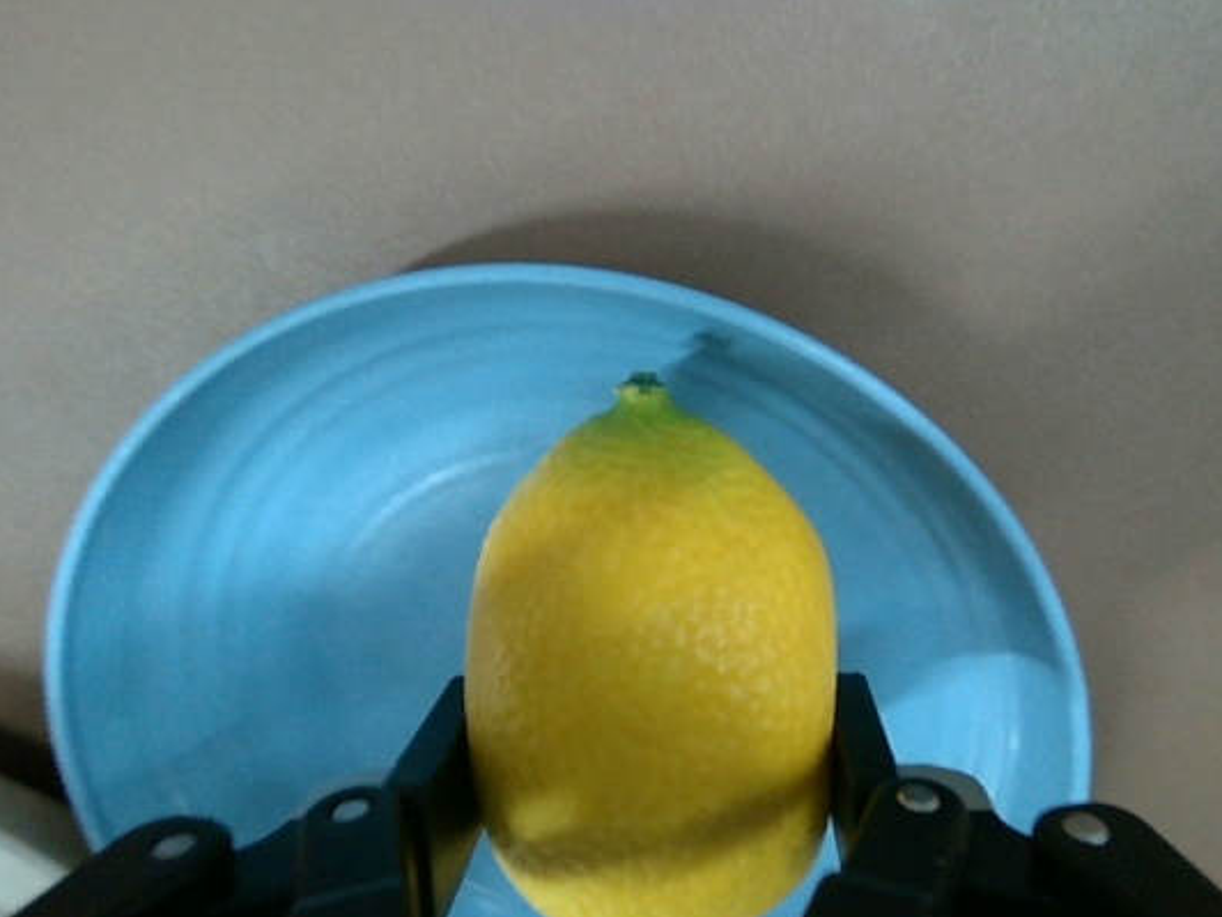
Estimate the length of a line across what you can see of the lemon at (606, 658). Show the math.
Real size ≈ 5.5 cm
Endpoints: (467, 658), (837, 658)
Apparent size = 837 − 467 = 370 px
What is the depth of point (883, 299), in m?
0.17
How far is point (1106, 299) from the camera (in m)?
0.17
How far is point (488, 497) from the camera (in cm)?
18.4
